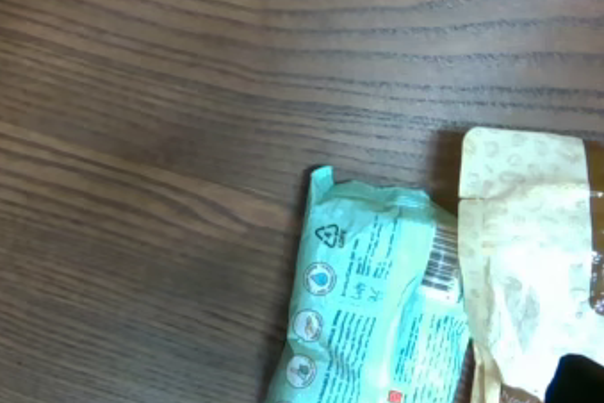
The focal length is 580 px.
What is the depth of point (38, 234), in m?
0.259
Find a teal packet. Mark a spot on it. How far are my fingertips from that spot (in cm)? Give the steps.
Where the fingertips would meet: at (251, 383), depth: about 9.5 cm
Teal packet: at (367, 375), depth: about 22.6 cm
Forward = object depth - fingertip depth = 22.6 - 9.5 = 13.1 cm
Right of the fingertips: about 4.4 cm
Down from the fingertips: about 4.3 cm
Distance = sqrt(forward^2 + right^2 + down^2) = sqrt(13.1^2 + 4.4^2 + 4.3^2) = 14.5 cm
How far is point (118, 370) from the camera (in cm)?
26.2
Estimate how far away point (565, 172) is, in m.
0.205
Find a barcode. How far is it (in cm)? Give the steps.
Pixel: (442, 280)
Opposite edges: (441, 225), (441, 289)
Span in pixels = 289 - 225 = 64 px
Physical span: about 2.5 cm
Depth = focal length * physical span / span in pixels = 580 * 2.5 / 64 = 22.7 cm
